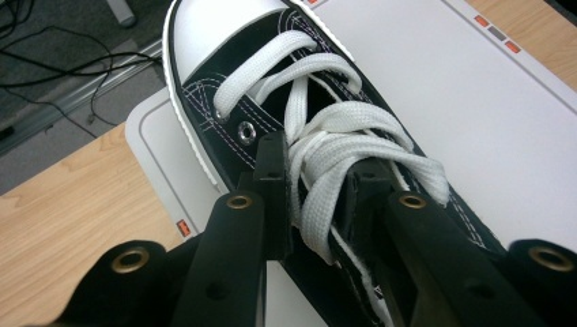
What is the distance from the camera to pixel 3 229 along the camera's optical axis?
14.14 inches

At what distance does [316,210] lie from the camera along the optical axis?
0.310ft

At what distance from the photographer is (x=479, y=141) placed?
0.177 metres

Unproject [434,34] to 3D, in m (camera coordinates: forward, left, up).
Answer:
(0.197, -0.098, 0.087)

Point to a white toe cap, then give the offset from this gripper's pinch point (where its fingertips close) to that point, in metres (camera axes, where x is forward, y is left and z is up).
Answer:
(218, 41), offset (0.026, 0.043, 0.059)

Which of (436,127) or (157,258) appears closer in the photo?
(157,258)

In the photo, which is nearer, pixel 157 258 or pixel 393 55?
pixel 157 258

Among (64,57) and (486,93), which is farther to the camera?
(64,57)

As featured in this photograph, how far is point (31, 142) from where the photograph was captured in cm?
112.2

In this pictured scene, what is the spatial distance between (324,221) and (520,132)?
0.157m

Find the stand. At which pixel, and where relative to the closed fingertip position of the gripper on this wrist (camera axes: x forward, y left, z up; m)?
[441,102], offset (0.074, -0.086, 0.040)

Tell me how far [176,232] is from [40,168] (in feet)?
3.594

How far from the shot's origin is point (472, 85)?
0.186 meters

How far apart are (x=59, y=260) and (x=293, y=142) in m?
0.374

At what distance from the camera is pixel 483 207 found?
6.59 inches

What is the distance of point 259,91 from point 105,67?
4.394 feet

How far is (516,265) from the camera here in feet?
0.199

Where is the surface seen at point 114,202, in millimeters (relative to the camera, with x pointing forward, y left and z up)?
(360, 213, -47)

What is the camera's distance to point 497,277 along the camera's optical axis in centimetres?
5.4
